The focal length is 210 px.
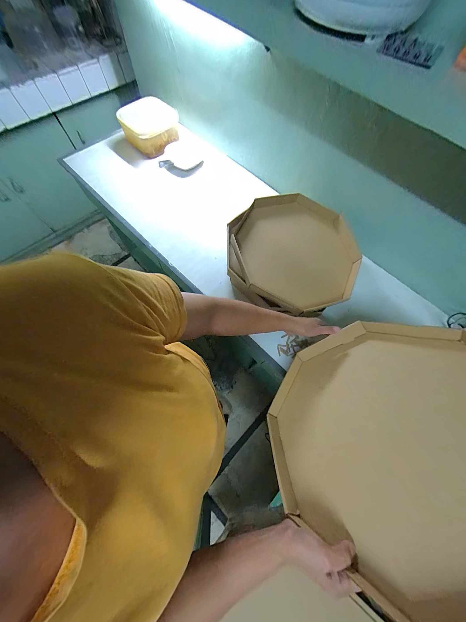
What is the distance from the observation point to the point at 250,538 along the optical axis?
324 millimetres

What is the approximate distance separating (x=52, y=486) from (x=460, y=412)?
53.6 cm

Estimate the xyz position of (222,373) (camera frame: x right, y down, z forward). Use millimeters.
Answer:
(-65, 390, 1298)

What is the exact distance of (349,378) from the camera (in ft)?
1.584

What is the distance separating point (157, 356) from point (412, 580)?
0.432 m

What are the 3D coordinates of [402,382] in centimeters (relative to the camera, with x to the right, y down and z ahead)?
(34.0, 14.3, 42.2)

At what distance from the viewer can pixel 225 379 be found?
1.291 metres

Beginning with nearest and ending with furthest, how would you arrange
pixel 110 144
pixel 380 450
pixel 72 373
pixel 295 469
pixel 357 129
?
pixel 72 373 → pixel 380 450 → pixel 295 469 → pixel 357 129 → pixel 110 144

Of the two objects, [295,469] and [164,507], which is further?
[295,469]

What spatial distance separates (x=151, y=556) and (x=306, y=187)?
1.044 metres

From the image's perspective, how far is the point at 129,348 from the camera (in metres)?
0.182

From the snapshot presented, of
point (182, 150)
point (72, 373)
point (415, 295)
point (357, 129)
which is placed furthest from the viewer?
point (182, 150)

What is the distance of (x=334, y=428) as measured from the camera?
447 mm

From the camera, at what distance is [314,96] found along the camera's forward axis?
1.979 ft

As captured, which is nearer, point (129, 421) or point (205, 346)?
point (129, 421)

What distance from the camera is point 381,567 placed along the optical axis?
288mm

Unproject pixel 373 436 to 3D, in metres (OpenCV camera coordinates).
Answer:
(0.270, 0.242, 0.404)

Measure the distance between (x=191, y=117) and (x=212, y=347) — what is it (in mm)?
1295

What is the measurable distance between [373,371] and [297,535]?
0.329 m

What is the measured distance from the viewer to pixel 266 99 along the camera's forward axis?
73.1 centimetres

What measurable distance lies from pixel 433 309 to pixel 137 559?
97.3cm

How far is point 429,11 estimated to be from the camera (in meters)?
0.342

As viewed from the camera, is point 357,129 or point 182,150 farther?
point 182,150
